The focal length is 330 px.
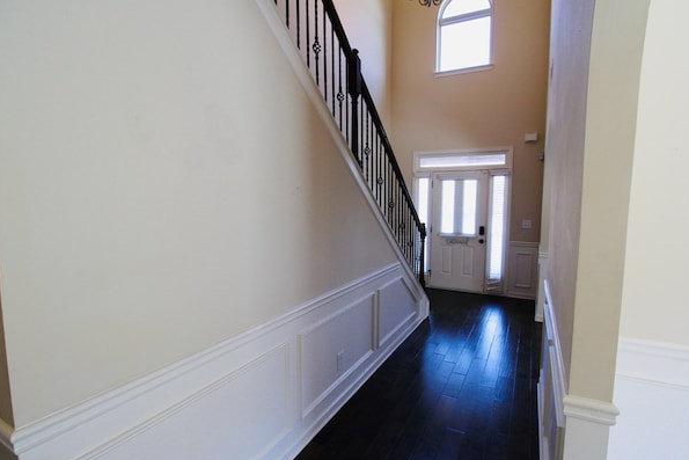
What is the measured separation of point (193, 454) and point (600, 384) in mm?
1500

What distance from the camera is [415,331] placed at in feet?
12.4

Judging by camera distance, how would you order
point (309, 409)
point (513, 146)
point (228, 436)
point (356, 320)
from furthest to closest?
point (513, 146) > point (356, 320) > point (309, 409) > point (228, 436)

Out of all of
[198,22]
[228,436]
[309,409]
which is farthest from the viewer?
[309,409]

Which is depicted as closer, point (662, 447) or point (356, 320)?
point (662, 447)

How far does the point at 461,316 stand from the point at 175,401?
149 inches

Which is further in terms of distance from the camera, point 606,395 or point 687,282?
point 687,282

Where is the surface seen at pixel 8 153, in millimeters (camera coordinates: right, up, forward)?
(-823, 187, 829)

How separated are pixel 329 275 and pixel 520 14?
5167 millimetres

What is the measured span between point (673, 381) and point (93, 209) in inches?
104

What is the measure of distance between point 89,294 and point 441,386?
2538 mm

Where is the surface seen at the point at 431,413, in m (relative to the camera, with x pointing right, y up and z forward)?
(0.62, -1.30, 2.36)

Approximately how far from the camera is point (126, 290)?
1090 mm

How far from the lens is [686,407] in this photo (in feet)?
5.40

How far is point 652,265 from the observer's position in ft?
5.47

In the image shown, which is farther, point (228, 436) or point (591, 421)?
point (228, 436)

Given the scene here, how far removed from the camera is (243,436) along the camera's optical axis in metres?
1.58

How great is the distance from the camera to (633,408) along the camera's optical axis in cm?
173

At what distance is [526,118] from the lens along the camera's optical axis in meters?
4.97

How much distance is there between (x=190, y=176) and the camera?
1.26 meters

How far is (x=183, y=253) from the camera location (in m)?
1.26

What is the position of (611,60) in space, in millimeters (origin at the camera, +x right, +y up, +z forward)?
(795, 502, 975)

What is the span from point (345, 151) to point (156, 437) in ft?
5.84
